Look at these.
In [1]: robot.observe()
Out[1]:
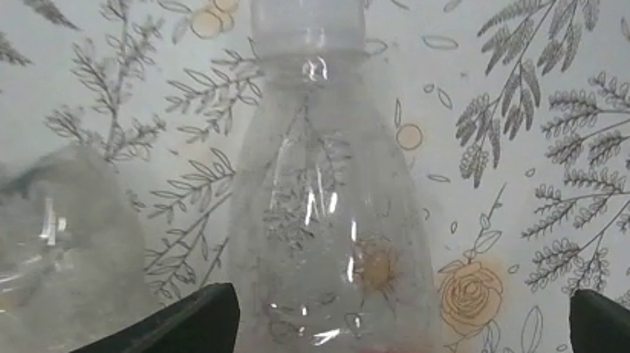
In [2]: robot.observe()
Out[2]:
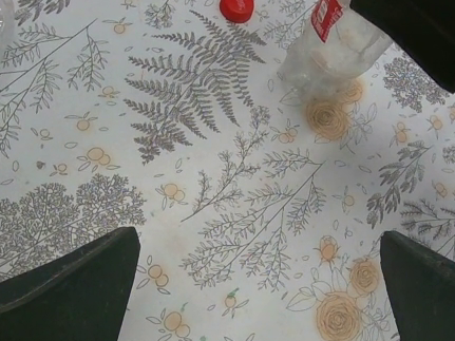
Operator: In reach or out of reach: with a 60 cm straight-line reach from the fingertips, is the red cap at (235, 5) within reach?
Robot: Yes
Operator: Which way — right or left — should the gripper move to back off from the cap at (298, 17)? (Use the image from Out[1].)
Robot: Right
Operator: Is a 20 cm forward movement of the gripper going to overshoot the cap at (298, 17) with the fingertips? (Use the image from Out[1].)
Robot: Yes
